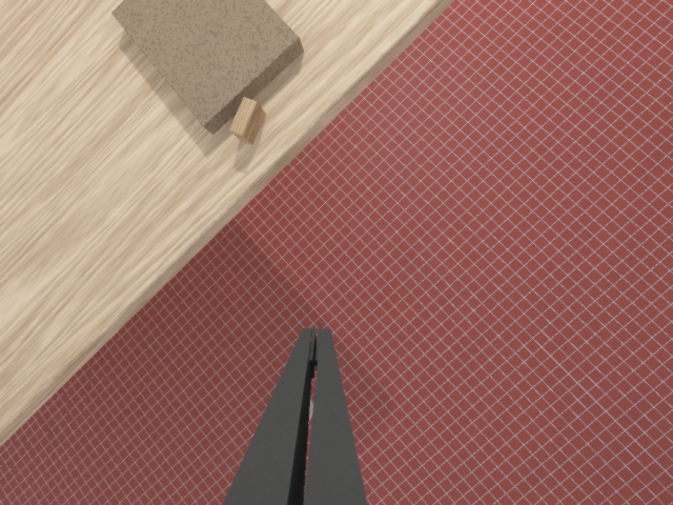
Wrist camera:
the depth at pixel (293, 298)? 44.2in.
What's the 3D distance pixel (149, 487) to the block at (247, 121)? 60.4in.
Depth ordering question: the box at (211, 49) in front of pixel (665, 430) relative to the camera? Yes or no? Yes.
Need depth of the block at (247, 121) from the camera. 13.3in.
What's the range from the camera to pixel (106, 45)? 16.0in.
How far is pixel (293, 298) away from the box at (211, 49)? 34.7in.
